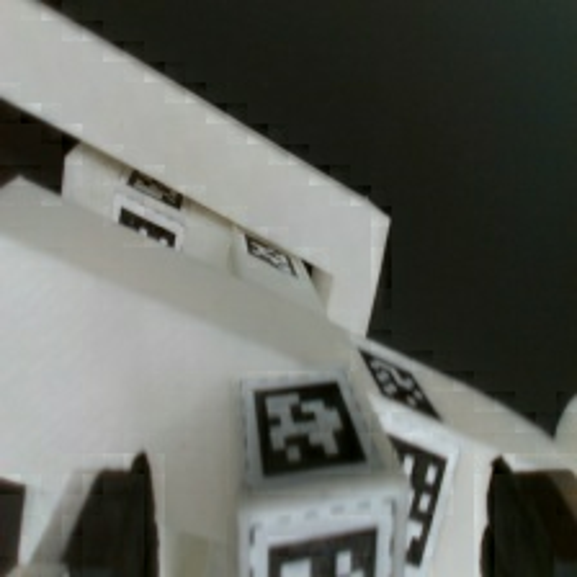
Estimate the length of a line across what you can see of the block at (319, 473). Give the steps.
Physical size ~ 3.0 cm
Opposite edges: (243, 473), (403, 473)
Size in the image = 403 - 243 = 160 px
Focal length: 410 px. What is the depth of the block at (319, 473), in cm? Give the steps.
Distance from the camera = focal length * physical size / size in the image = 410 * 3.0 / 160 = 7.7 cm
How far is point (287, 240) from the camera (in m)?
0.170
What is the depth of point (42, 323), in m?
0.087
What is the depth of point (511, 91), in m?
0.209
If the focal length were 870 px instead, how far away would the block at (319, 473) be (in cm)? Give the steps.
Distance from the camera = focal length * physical size / size in the image = 870 * 3.0 / 160 = 16.3 cm
